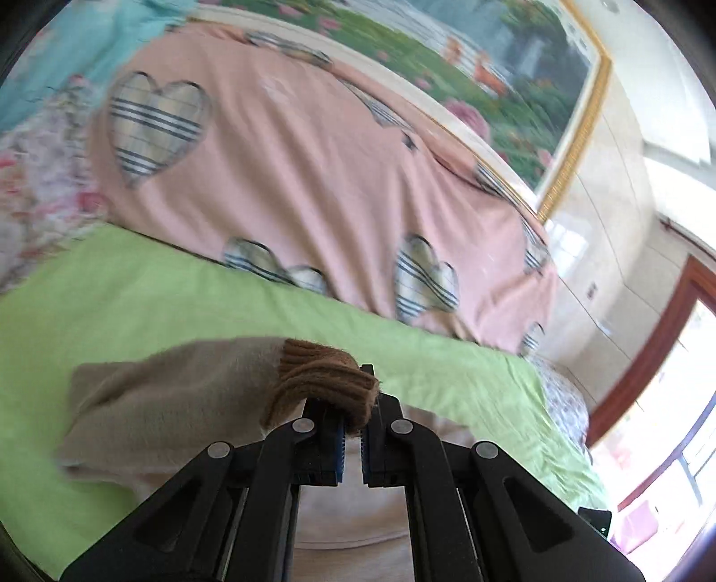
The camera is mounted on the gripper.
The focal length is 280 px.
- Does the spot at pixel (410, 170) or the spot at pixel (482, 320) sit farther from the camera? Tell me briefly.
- Farther: the spot at pixel (482, 320)
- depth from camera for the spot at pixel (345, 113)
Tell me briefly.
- I'd say 362 millimeters.
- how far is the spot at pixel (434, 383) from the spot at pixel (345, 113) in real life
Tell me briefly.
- roughly 516 millimeters
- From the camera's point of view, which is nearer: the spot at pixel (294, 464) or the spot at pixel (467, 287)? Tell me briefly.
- That would be the spot at pixel (294, 464).
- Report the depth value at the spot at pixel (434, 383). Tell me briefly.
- About 521 millimeters from the camera.
